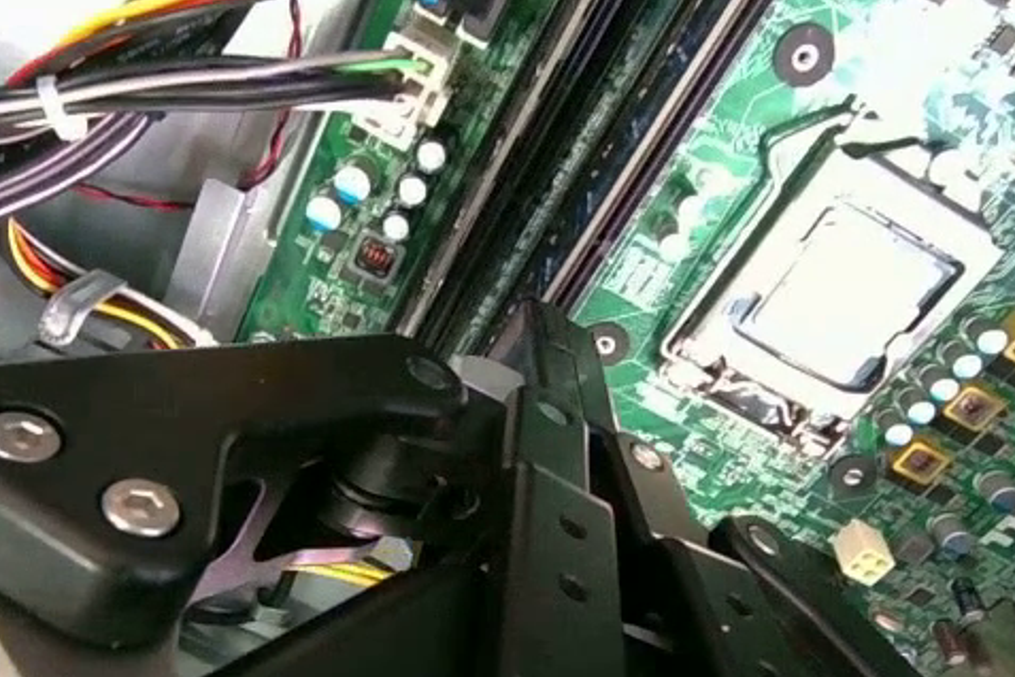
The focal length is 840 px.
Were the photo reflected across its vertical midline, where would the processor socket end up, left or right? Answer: left
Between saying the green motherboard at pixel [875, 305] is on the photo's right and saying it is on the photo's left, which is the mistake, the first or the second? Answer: the second
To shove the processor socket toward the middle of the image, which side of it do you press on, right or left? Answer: right
